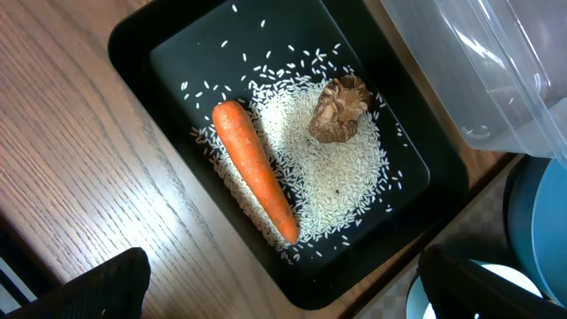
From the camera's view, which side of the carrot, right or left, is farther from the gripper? Left
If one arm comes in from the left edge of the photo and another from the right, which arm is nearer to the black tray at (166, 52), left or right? Left
